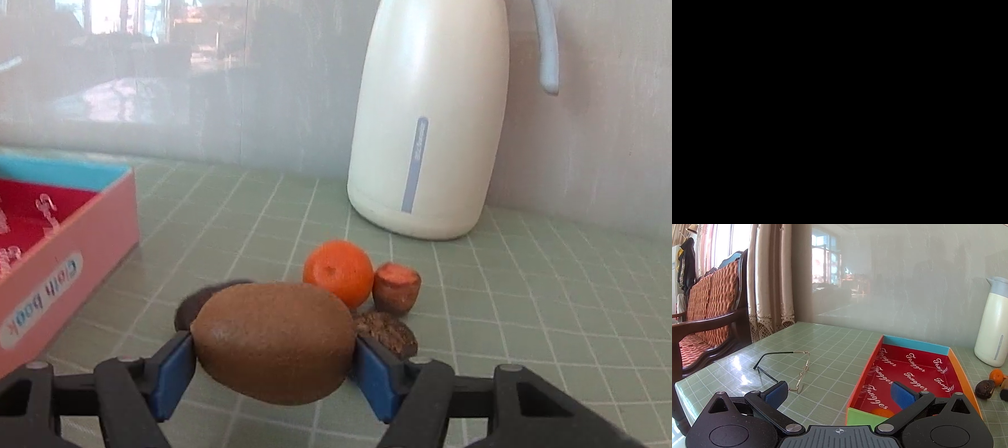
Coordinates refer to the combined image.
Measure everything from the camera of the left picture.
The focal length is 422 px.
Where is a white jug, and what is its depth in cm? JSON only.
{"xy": [431, 85], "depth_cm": 27.3}
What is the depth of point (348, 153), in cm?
44.2
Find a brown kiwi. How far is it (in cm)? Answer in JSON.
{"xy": [276, 344], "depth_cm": 11.0}
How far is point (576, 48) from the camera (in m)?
0.32
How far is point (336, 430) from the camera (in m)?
0.17
